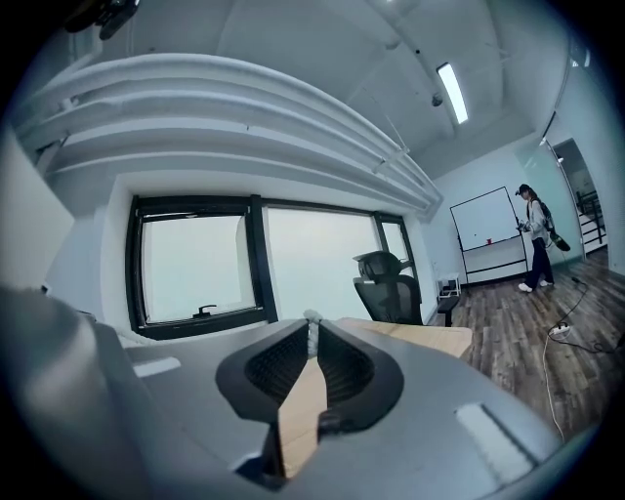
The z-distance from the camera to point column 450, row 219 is 232.5 cm.
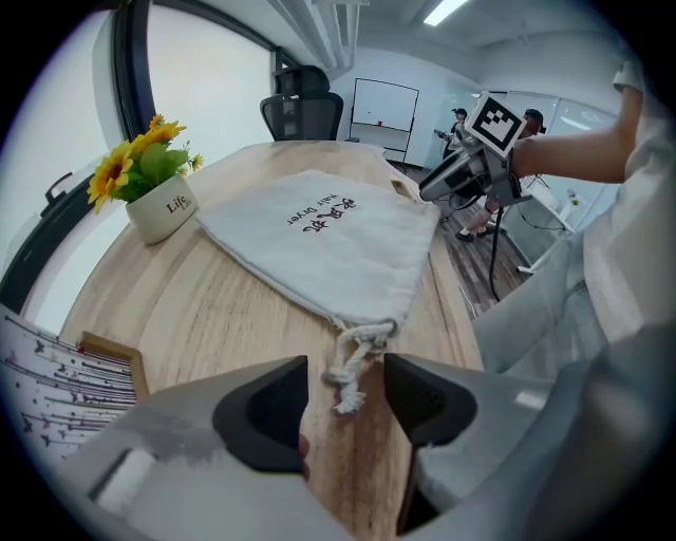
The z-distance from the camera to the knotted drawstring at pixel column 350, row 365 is 9.7 cm.
